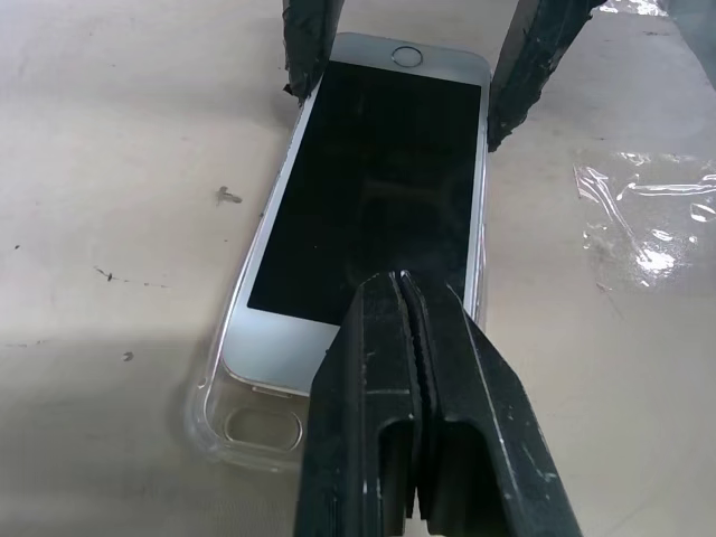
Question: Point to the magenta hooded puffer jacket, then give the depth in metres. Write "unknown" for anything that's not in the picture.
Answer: unknown

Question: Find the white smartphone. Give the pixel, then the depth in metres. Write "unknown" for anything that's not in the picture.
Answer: column 370, row 214, 0.114m

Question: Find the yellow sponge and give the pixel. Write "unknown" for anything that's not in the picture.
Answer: unknown

